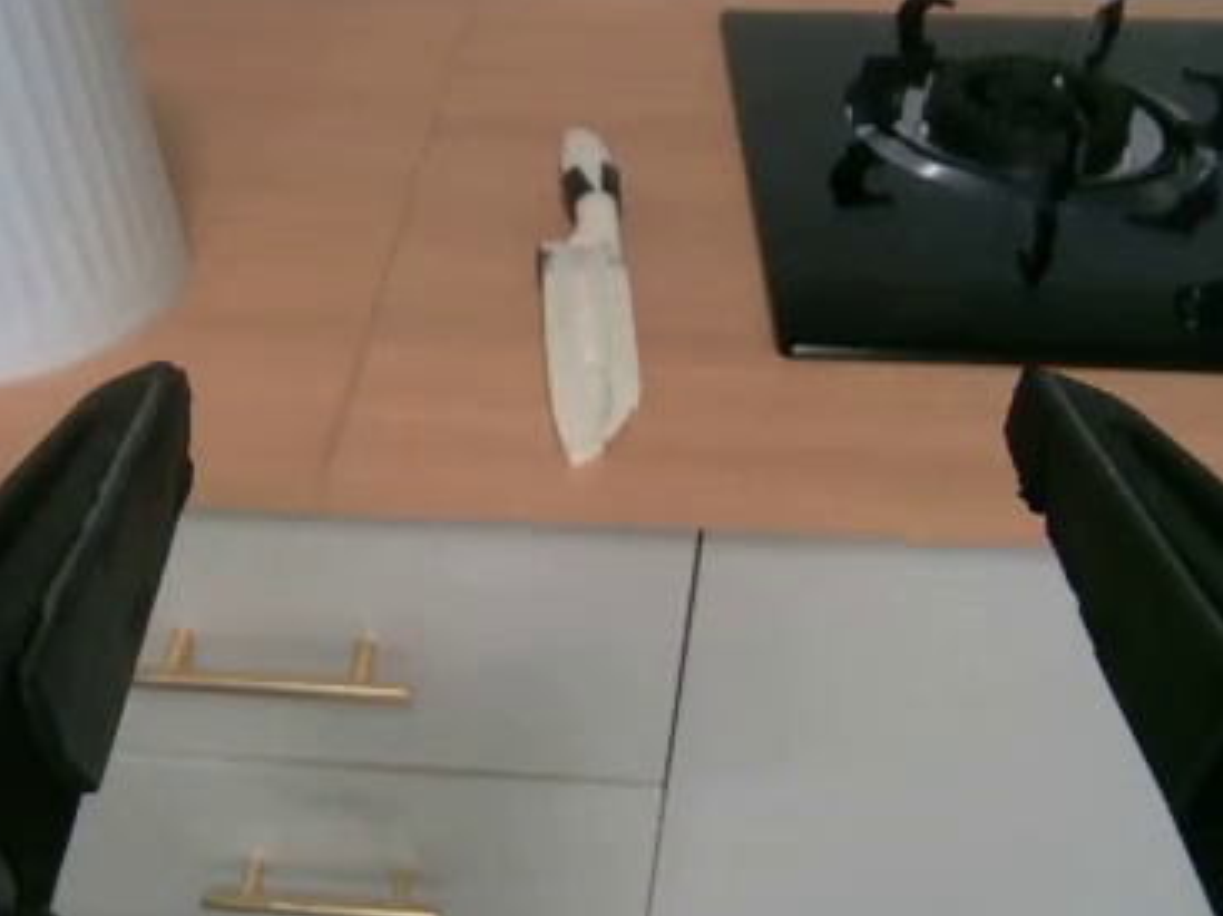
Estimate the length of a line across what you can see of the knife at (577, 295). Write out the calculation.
Real size ≈ 4.0 cm
Opposite edges: (544, 298), (630, 291)
Apparent size = √((630 - 544)² + (298 - 291)²) = 86 px
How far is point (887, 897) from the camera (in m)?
0.67
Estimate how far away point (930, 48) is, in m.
0.70
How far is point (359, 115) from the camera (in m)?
0.68
